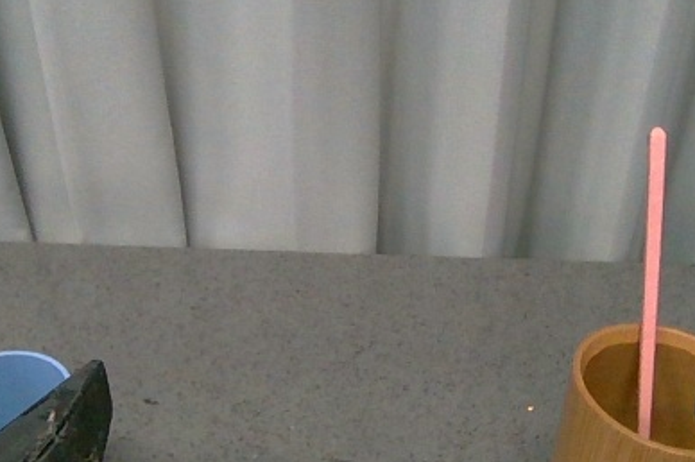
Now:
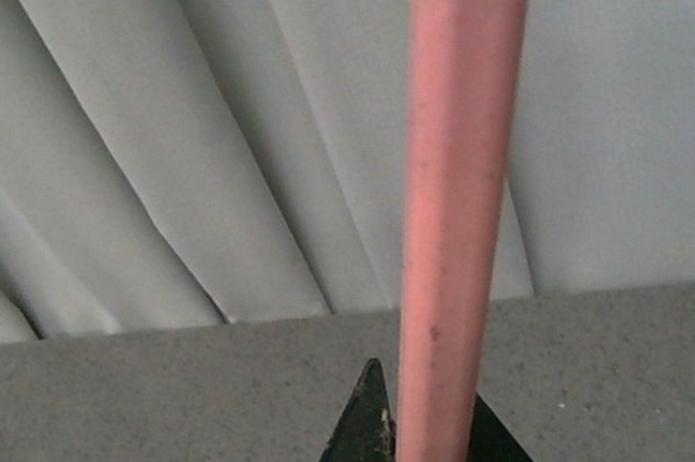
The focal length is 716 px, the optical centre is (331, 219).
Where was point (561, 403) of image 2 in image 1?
[177, 305]
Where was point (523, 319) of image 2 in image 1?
[172, 258]
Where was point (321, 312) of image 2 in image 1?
[25, 237]
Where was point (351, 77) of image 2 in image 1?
[73, 48]
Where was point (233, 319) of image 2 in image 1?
out of view
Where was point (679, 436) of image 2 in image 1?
[243, 326]
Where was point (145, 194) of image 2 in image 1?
out of view
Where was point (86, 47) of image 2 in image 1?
out of view
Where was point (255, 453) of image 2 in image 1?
out of view
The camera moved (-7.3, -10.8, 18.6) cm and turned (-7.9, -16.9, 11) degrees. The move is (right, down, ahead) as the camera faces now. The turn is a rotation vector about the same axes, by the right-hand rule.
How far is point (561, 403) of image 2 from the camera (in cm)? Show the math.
In image 1: (177, 305)
Lens distortion: small
Corrected for the turn = (177, 305) rotated by (7.9, 16.9, -11) degrees = (399, 212)
Shift in y = 212 - 403 = -191 px
Pixels from centre = 212 - 219 = -7 px
Depth = (focal length · move down - pixels from centre · move ahead) / shift = (716 · (-10.8) - (-7) · 18.6) / (-191) = (-7732.8 - (-130.2)) / (-191) = -7602.6 / (-191) = 39.8 cm
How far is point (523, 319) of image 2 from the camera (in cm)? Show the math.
In image 1: (172, 258)
Lens distortion: small
Corrected for the turn = (172, 258) rotated by (7.9, 16.9, -11) degrees = (386, 168)
Shift in y = 168 - 319 = -151 px
Pixels from centre = 168 - 219 = -51 px
Depth = (focal length · move down - pixels from centre · move ahead) / shift = (716 · (-10.8) - (-51) · 18.6) / (-151) = (-7732.8 - (-948.6)) / (-151) = -6784.2 / (-151) = 44.9 cm
